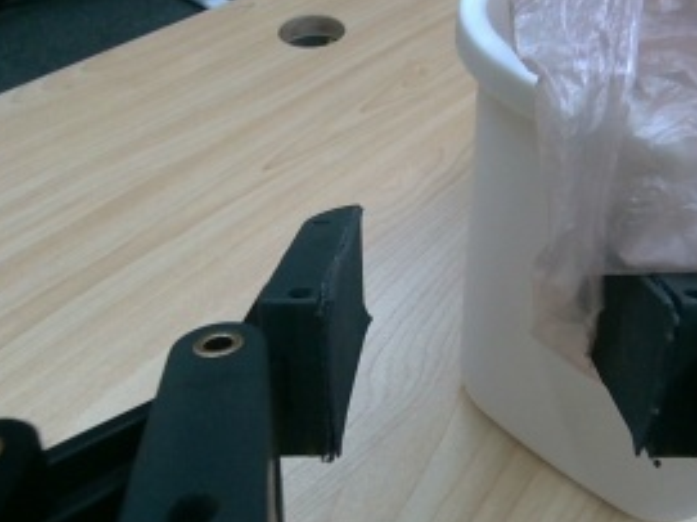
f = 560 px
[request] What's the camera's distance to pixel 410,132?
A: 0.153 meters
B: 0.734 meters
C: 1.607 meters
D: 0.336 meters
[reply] D
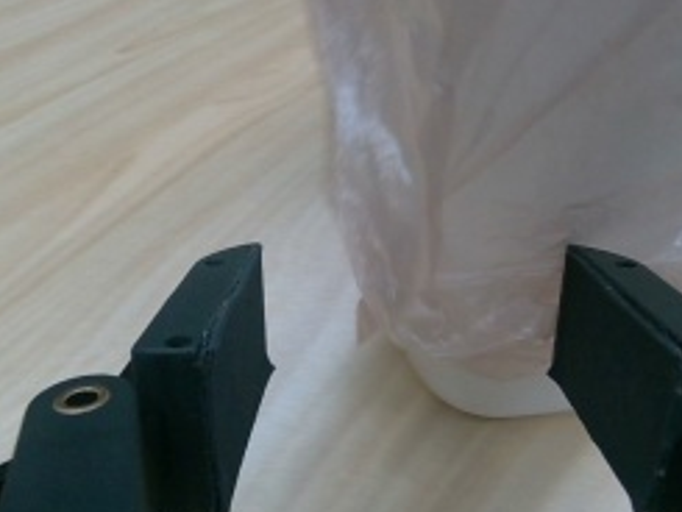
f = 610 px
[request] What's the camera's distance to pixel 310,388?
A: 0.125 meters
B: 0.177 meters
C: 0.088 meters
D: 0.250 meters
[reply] B
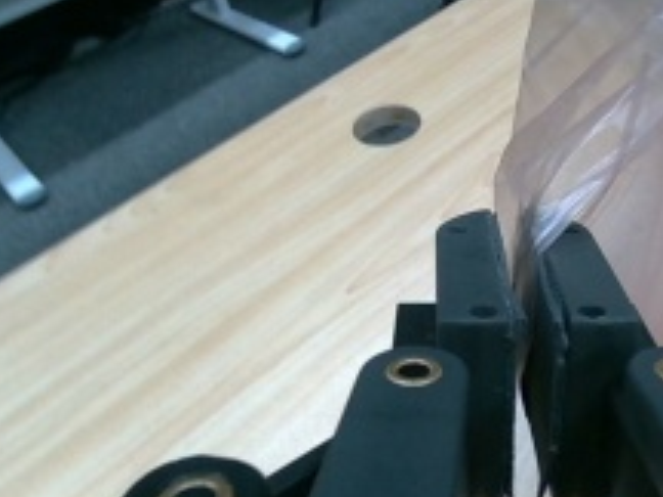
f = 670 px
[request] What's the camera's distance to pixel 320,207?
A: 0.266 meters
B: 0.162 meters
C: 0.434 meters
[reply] C
